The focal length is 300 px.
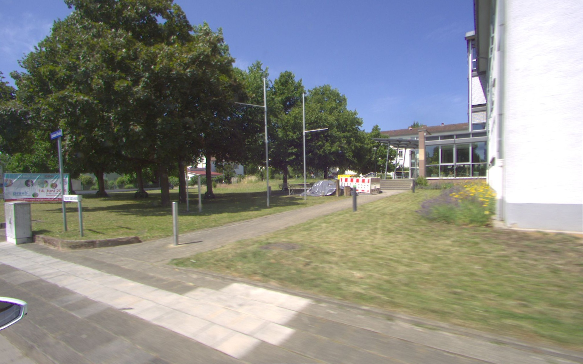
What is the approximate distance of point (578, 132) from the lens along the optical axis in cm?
557

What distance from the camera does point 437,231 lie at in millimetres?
6279

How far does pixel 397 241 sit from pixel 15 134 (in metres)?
14.7

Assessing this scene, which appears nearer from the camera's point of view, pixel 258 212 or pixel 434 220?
pixel 434 220

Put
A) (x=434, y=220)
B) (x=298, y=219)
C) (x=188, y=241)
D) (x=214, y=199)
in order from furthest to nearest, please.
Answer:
1. (x=214, y=199)
2. (x=298, y=219)
3. (x=434, y=220)
4. (x=188, y=241)

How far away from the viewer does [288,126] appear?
31.9 m

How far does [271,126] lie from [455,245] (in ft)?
90.8

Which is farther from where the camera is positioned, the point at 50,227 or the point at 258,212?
the point at 258,212

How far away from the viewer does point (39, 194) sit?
767 inches

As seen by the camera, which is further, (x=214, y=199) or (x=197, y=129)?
(x=214, y=199)

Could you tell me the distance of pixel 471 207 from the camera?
21.7 ft

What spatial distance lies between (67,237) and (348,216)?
24.6 feet

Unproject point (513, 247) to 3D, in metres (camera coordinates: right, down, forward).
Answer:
(3.69, 0.96, 4.98)

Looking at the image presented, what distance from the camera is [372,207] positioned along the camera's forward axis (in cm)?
1162

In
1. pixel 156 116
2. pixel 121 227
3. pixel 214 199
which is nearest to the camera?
pixel 121 227

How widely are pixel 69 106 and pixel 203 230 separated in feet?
20.5

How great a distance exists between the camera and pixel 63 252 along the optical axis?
245 inches

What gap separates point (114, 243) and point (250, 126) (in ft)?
61.0

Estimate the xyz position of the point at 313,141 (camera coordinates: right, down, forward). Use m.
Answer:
(2.49, -5.06, 34.13)

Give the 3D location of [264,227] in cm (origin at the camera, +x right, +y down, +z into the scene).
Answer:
(-78, 111, 853)

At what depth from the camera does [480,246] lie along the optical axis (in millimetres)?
5195

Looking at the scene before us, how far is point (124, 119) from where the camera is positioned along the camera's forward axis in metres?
10.5

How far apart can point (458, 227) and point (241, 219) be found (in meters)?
6.44
